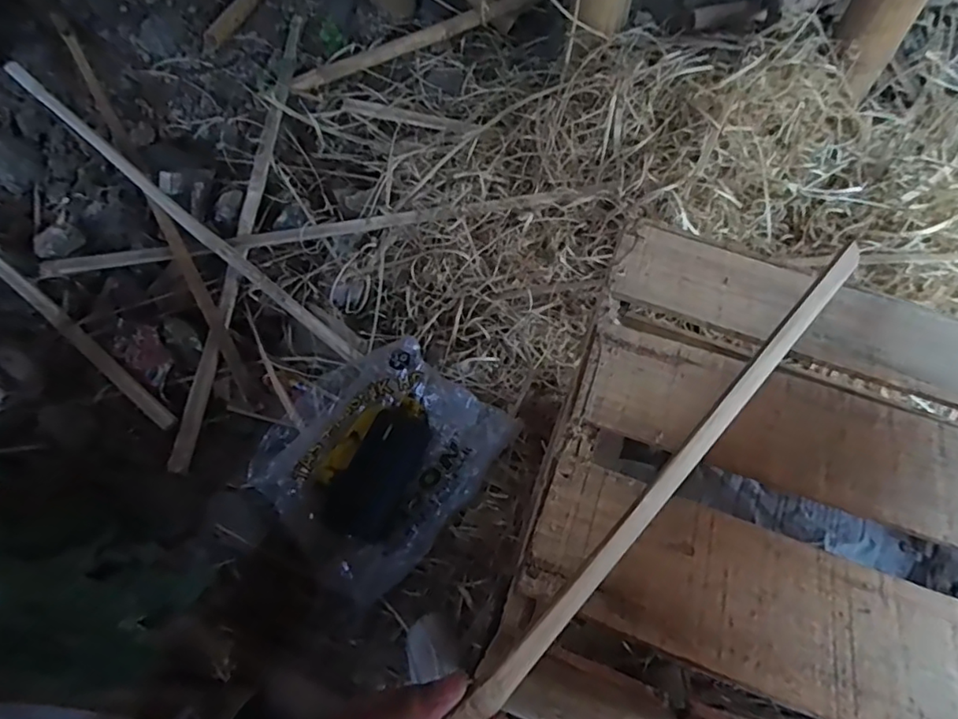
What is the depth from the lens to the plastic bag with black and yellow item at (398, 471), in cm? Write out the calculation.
Edge pixels: (472, 393), (320, 581)
True span across the line of sight ≈ 30.8 cm
Span in the image = √((472 - 320)² + (581 - 393)²) = 242 px
Focal length ≈ 570 px
Depth = focal length · true span / span in the image = 570 · 30.8 / 242 = 72.5 cm
